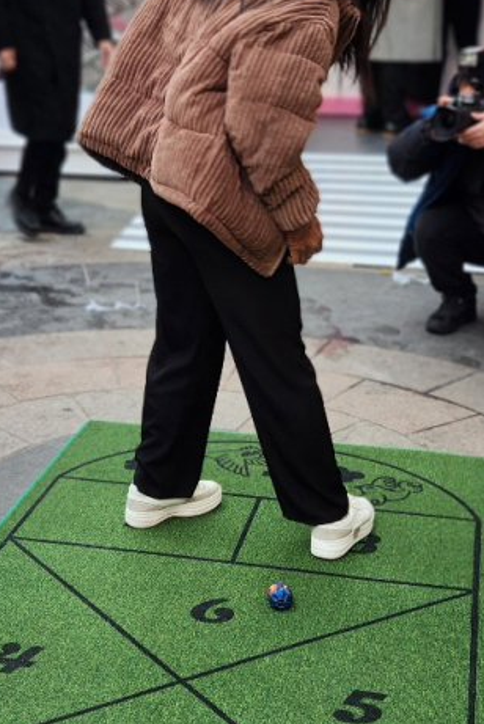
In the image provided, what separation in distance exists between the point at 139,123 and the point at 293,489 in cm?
100

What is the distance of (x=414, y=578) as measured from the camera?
2904 millimetres

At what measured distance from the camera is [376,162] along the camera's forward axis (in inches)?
300

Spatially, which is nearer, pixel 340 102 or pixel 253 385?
pixel 253 385

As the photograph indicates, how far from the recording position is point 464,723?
2.39 m

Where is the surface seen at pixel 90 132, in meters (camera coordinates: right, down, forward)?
(-0.37, -0.56, 2.65)

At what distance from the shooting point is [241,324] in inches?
103

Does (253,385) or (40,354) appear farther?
(40,354)

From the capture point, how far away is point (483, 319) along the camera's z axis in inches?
196

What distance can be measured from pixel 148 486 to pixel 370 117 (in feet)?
20.6

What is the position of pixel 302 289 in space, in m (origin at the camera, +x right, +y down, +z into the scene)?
(0.29, -0.36, 5.36)

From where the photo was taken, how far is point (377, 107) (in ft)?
28.4

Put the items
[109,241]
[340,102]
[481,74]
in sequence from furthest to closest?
[340,102], [109,241], [481,74]

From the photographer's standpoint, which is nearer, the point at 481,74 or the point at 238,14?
the point at 238,14

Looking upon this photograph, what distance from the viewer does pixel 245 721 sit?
93.0 inches

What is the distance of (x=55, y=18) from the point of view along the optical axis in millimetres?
5617

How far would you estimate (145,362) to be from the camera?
4407 millimetres

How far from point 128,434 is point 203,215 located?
1455mm

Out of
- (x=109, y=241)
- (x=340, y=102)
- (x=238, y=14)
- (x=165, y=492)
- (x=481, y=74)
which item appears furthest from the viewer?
(x=340, y=102)

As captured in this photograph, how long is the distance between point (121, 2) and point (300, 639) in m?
5.85

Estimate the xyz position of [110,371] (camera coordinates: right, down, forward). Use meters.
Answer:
(-0.51, 0.04, 4.27)

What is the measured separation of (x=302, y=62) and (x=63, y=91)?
3703 millimetres

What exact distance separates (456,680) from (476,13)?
6352 millimetres
